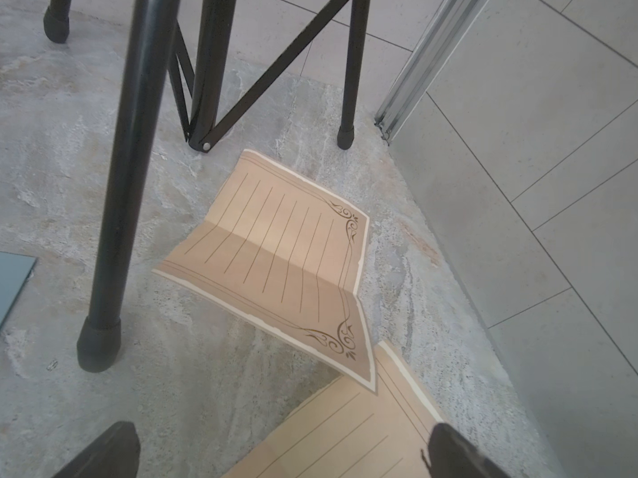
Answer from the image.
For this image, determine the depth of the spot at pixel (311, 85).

Along the camera's viewing axis, the spot at pixel (311, 85) is 45.5 cm out.

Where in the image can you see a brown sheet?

(326, 458)

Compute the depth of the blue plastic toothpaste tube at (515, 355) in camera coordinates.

I can't spot any blue plastic toothpaste tube.

